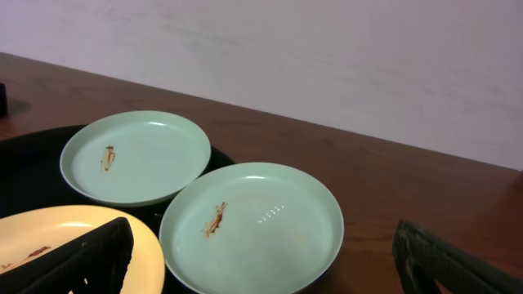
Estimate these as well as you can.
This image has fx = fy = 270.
To line the yellow plate at (x=80, y=223) up with the gripper, the robot's other arm would have to move it in this image to the right.
Direction to move the gripper sideways, away from the back plate at (x=136, y=157): right.
Vertical direction of the yellow plate at (x=80, y=223) from the back plate at (x=136, y=157) in the frame: down
